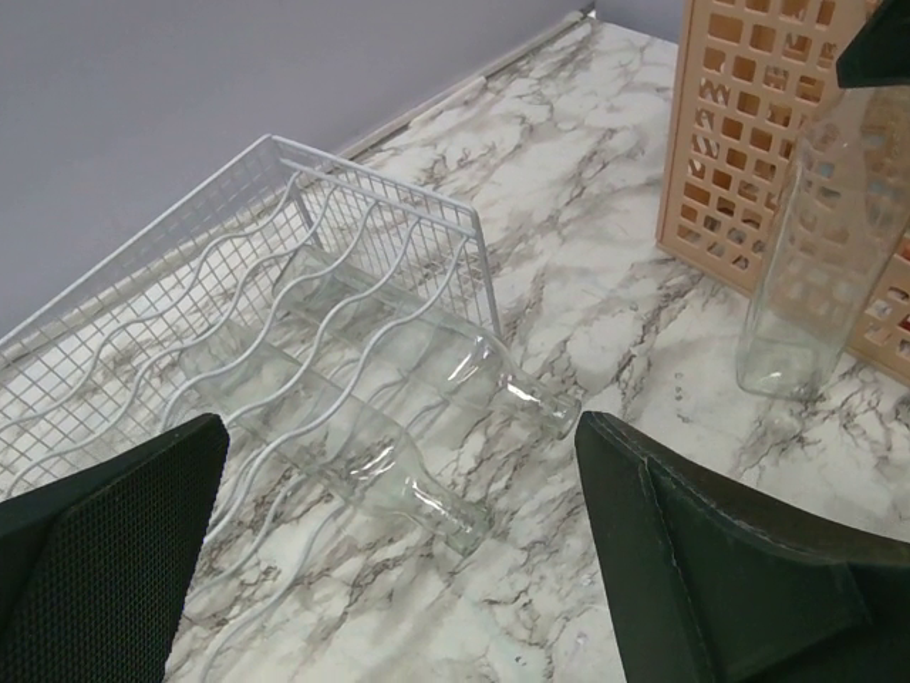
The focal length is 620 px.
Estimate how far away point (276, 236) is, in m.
0.637
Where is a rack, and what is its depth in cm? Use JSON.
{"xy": [61, 397], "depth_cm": 55.4}
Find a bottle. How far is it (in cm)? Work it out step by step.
Position in the image: (848, 212)
Endpoints: (776, 219), (889, 260)
Apparent size = √((889 − 776)² + (260 − 219)²) = 120 px
Actual size ≈ 6.1 cm
Depth = focal length × actual size ÷ apparent size = 620 × 6.1 ÷ 120 = 31.5 cm
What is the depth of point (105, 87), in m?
0.536
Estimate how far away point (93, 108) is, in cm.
53.9
